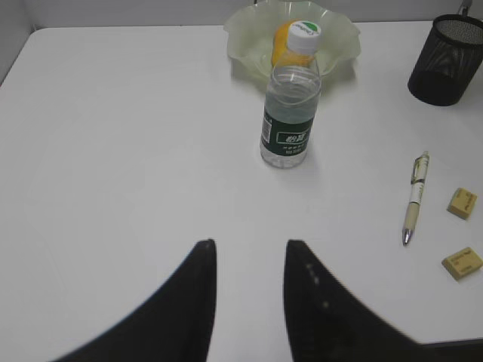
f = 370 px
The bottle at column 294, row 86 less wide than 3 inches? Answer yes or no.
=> Yes
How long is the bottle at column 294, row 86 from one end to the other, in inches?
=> 6.6 inches
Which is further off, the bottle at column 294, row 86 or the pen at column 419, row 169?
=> The pen
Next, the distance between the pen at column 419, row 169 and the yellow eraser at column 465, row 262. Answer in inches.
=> 4.7 inches
